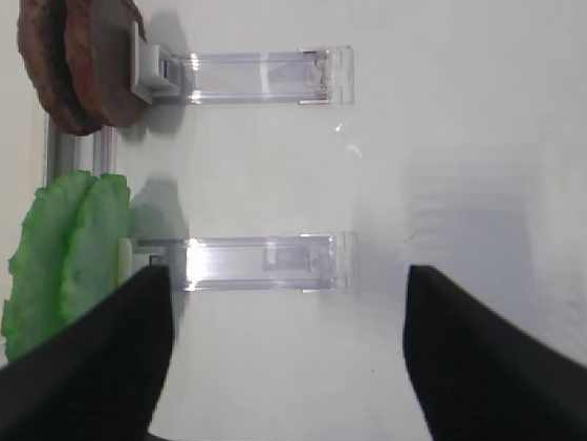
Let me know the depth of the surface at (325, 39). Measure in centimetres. 34.3
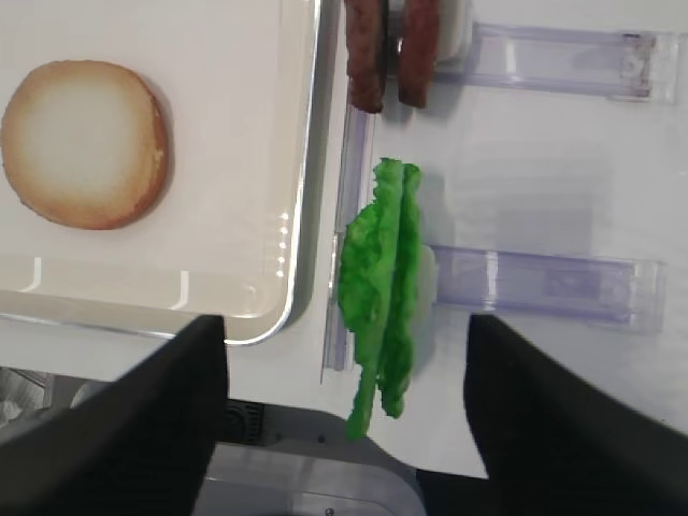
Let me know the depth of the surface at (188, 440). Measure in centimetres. 9.7
